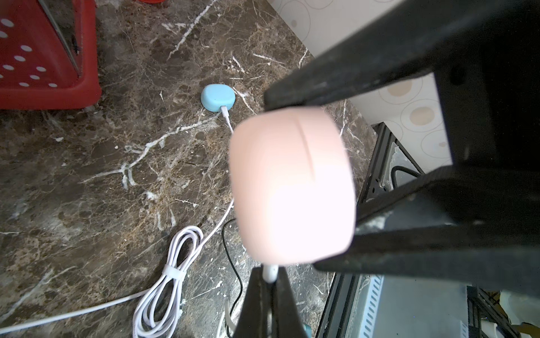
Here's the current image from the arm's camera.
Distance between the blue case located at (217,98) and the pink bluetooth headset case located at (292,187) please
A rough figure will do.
32 centimeters.
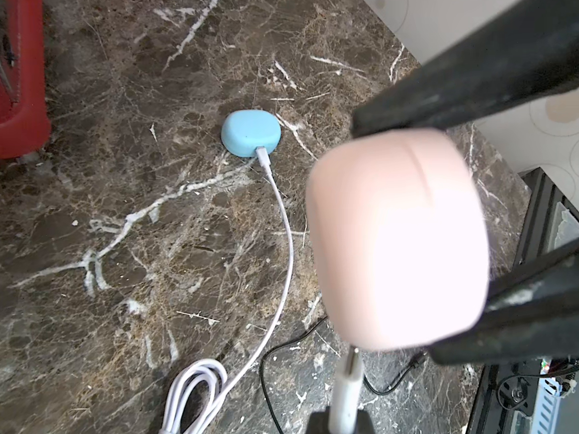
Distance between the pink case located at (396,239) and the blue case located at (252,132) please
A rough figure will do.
31 centimeters.
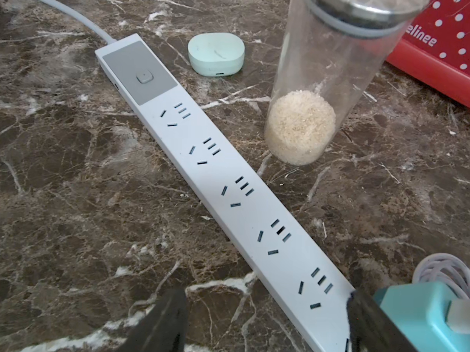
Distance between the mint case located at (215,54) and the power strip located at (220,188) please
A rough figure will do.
14 centimeters.
